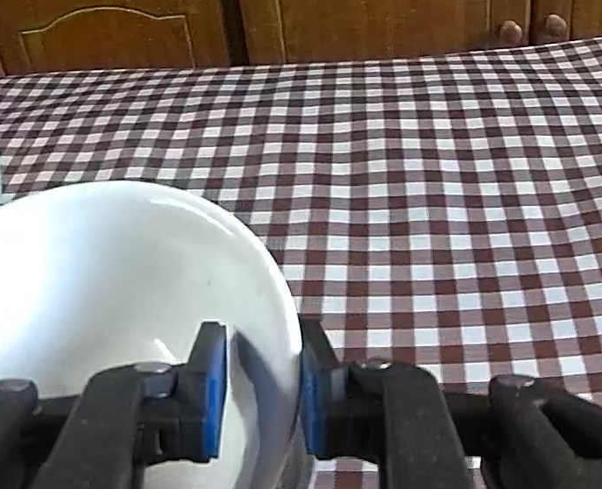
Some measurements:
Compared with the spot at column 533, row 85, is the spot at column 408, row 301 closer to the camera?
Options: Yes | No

Yes

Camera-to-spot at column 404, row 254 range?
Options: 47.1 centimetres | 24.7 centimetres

47.1 centimetres

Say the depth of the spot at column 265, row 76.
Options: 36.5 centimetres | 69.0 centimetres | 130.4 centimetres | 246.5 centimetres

69.0 centimetres

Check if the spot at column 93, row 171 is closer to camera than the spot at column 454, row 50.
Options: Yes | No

Yes

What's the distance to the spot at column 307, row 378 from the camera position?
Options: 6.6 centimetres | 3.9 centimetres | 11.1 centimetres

11.1 centimetres

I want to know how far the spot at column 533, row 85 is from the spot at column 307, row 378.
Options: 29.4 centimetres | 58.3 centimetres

58.3 centimetres

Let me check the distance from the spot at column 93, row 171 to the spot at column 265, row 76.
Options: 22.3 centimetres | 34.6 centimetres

22.3 centimetres

